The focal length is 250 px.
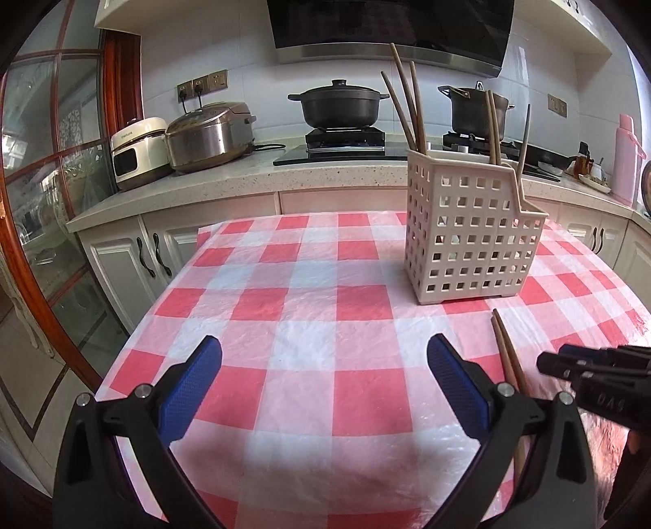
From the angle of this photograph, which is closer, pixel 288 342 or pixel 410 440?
pixel 410 440

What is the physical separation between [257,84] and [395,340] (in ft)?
3.47

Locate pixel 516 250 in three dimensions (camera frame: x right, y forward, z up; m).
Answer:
(0.197, 0.202, 0.018)

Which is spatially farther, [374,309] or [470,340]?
[374,309]

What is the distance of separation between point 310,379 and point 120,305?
911mm

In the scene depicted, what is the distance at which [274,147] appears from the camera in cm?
92.5

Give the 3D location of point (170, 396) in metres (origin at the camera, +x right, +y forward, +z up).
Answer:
(-0.052, 0.065, -0.044)

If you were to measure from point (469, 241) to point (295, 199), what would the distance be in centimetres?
35.7

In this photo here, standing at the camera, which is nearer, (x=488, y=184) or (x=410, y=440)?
(x=410, y=440)

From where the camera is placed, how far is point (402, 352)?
0.20 meters

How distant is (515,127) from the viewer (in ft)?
2.61

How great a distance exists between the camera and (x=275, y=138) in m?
0.93

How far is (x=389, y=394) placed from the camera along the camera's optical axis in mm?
167

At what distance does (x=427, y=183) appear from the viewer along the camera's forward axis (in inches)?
7.44

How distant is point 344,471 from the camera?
0.12 meters

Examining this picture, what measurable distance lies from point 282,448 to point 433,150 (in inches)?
11.87

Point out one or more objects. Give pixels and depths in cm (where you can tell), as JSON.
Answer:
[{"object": "glass door", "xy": [45, 170]}, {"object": "kitchen counter", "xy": [243, 170]}, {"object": "rice cooker", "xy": [211, 134], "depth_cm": 59.4}, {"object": "pink bottle", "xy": [626, 154]}, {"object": "white appliance", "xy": [138, 151], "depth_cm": 60.5}]

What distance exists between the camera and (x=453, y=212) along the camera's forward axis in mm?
188
